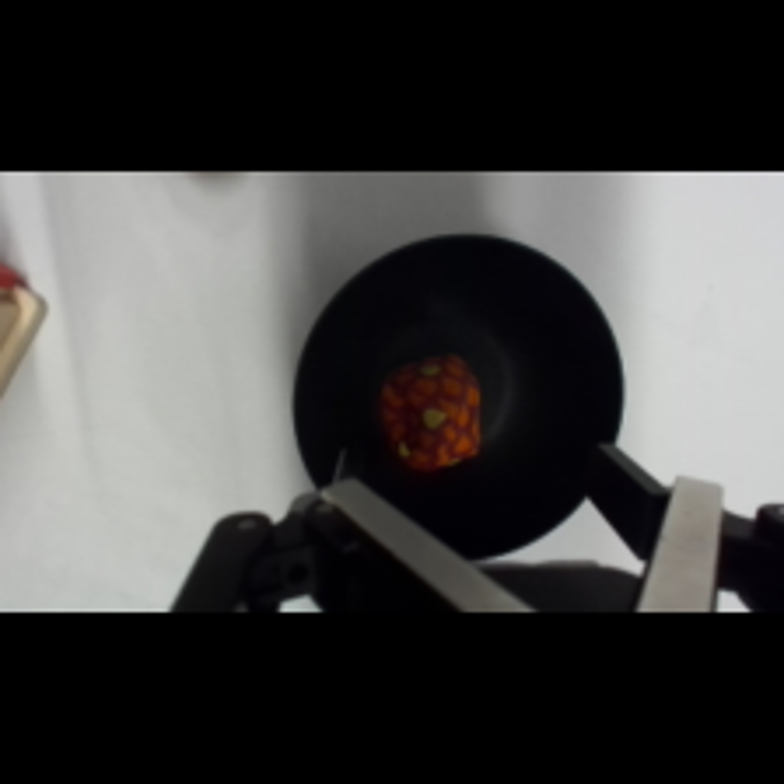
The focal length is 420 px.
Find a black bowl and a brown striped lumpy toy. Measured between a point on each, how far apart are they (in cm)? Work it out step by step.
Black bowl: at (544, 362), depth ≈ 26.0 cm
Brown striped lumpy toy: at (432, 411), depth ≈ 24.5 cm
Offset across the image ≈ 7.6 cm
Depth offset = 26.0 − 24.5 = 1.5 cm
Straight-line distance = √(offset across the image² + depth offset²) = √(7.6² + 1.5²) = 7.7 cm
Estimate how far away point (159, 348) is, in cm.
25.9
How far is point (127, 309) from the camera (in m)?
0.254
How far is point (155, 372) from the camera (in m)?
0.262
